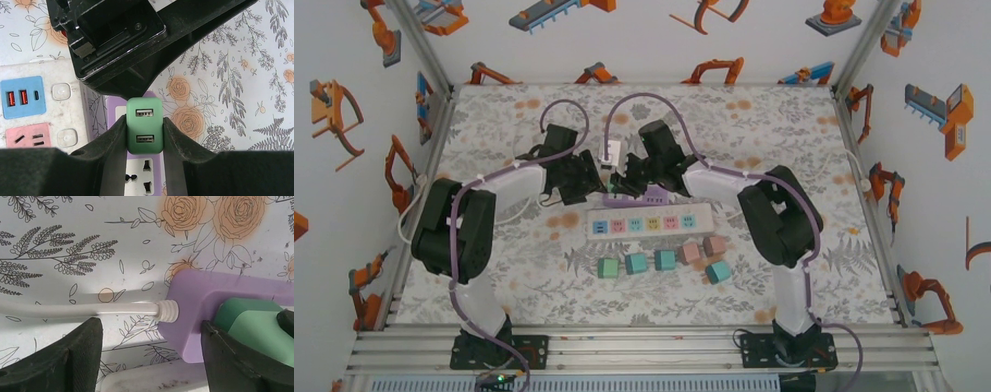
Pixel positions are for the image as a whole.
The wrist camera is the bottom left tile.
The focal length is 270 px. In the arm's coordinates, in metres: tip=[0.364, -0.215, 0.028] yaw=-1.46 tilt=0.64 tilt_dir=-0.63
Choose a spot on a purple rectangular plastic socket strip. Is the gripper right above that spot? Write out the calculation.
Purple rectangular plastic socket strip: pixel (192, 297)
Spot straight below the gripper: (143, 317)
Gap right in the image ≈ 0.025 m
Gap up in the image ≈ 0.012 m
Image right, in the arm's axes = (cos(yaw), sin(yaw)) = (cos(-1.46), sin(-1.46)) = (0.111, -0.994)
Image up, in the arm's axes = (-sin(yaw), cos(yaw)) = (0.994, 0.111)
Move = gap right × image right + gap up × image up = 0.025 × (0.111, -0.994) + 0.012 × (0.994, 0.111) = (0.015, -0.024) m
Goal = tip + move = (0.364, -0.215) + (0.015, -0.024) = (0.379, -0.239) m
Distance to move = √(0.015² + (-0.024)²) = 0.028 m
Lined up (within 0.02 m)? 0.028 ≥ 0.02, so no
